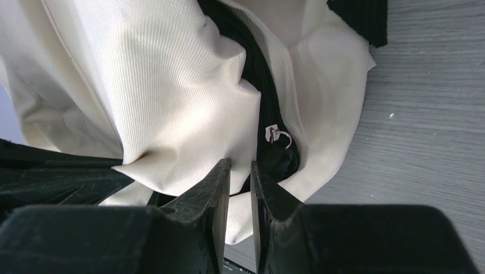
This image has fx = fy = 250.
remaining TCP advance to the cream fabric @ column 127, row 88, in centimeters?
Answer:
I'd say 1.9 cm.
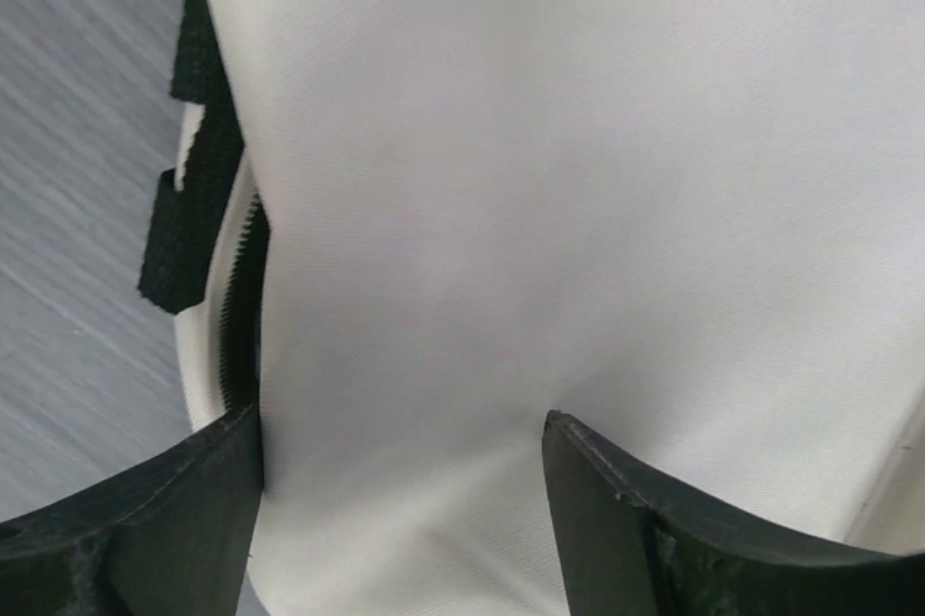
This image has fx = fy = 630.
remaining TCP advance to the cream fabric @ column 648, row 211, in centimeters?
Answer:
I'd say 2.2 cm.
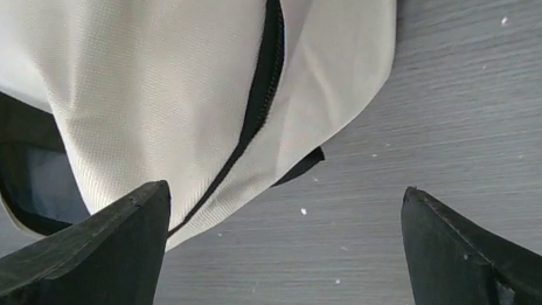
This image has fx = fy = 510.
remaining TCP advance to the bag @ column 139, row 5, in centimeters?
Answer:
I'd say 6.5 cm.
